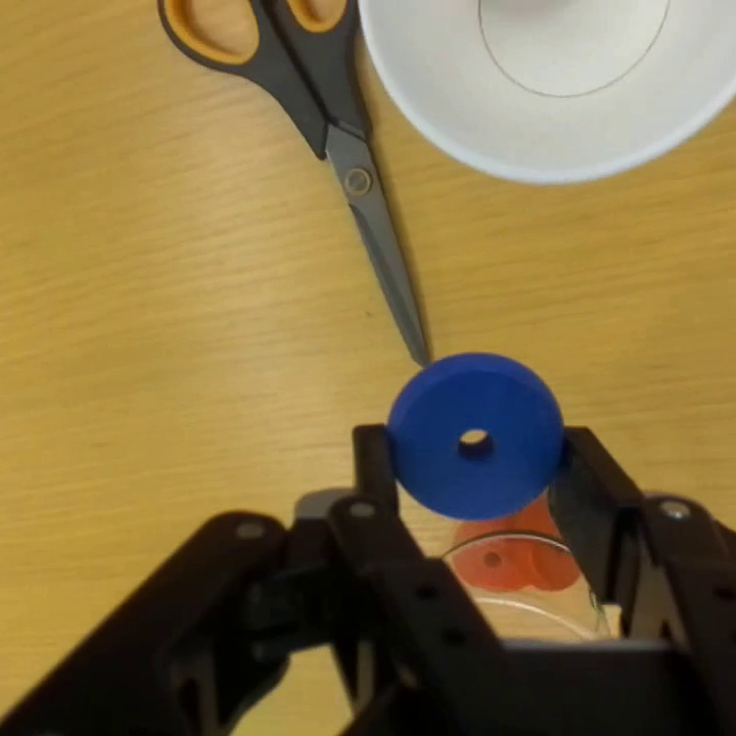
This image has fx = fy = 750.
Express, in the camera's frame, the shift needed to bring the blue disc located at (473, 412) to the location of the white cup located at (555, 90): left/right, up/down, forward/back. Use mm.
right 48 millimeters / up 106 millimeters / forward 109 millimeters
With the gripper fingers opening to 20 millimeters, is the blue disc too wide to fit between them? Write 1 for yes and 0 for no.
1
